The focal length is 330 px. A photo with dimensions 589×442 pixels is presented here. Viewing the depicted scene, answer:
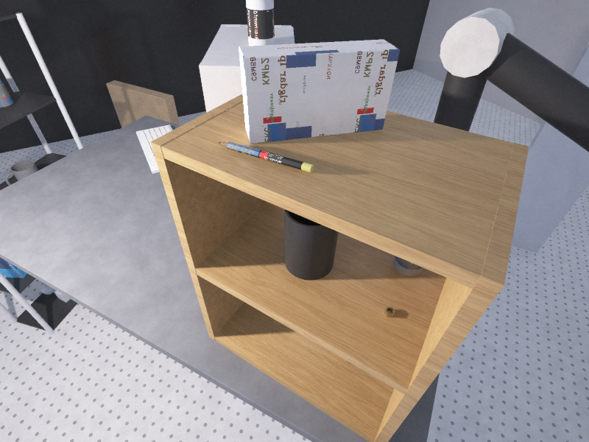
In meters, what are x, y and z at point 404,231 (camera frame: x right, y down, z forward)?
(0.093, 0.009, 0.282)

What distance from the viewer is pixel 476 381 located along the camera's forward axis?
1462 mm

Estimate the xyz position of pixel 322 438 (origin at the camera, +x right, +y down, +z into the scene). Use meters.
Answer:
(0.047, 0.364, 0.555)

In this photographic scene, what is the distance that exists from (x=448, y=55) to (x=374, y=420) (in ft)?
2.091

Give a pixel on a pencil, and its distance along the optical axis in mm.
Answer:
(269, 156), 352 mm

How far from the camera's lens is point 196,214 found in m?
0.474

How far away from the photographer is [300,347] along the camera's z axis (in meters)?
0.655

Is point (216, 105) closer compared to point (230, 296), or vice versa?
point (216, 105)

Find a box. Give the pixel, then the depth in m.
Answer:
[316,88], 0.358 m

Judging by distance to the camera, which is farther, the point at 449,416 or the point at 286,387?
the point at 449,416

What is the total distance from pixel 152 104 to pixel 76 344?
1.439m

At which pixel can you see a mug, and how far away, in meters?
(308, 247), 0.460 meters

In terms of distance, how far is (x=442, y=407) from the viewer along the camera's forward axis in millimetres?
1382

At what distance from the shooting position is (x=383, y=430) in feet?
1.630

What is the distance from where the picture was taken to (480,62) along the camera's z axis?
1.808ft

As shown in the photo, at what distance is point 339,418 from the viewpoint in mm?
564

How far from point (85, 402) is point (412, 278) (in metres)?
1.498

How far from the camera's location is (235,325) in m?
0.686

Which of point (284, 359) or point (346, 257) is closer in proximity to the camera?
point (346, 257)

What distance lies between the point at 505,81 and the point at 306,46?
406mm
